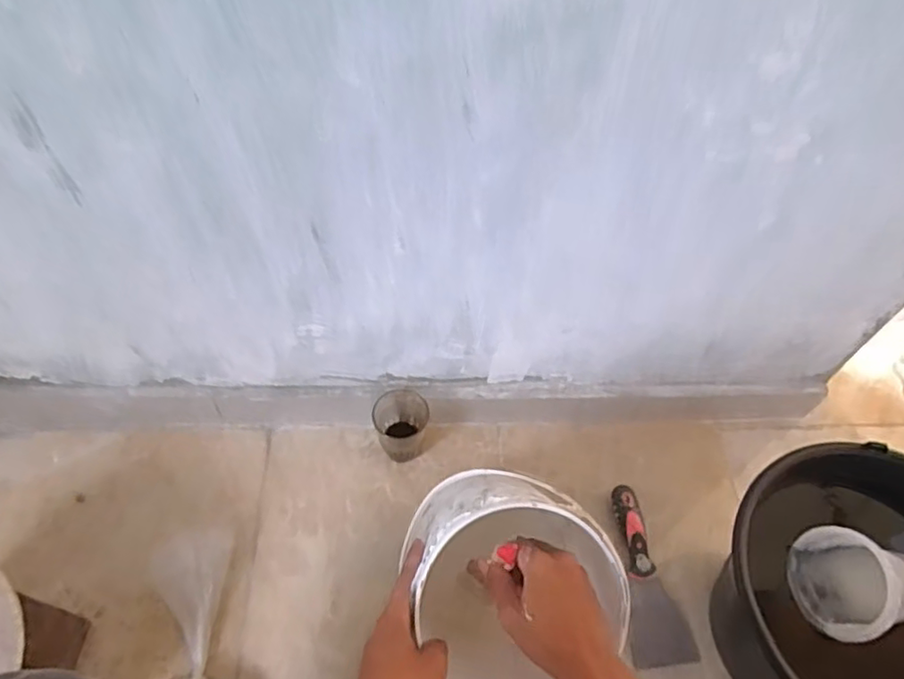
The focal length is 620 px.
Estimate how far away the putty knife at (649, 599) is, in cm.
71.1
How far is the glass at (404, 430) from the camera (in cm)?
76.6
